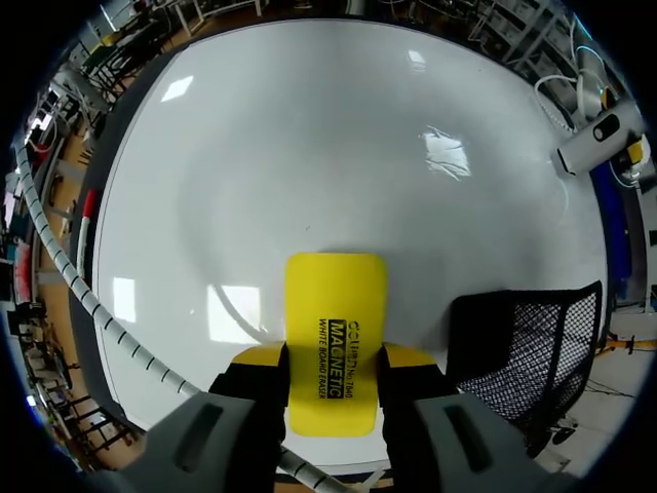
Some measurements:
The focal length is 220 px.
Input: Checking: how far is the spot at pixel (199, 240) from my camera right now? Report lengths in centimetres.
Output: Maybe 14.0 centimetres.
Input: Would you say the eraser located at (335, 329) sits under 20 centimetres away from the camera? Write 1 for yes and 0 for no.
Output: 1
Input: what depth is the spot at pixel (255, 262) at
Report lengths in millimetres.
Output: Looks like 140 millimetres.
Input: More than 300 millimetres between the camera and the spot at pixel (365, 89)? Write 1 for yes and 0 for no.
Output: 0
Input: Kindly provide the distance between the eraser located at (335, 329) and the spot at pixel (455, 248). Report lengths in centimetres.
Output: Somewhere around 11.4 centimetres.
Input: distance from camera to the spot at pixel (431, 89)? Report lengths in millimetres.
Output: Somewhere near 174 millimetres.
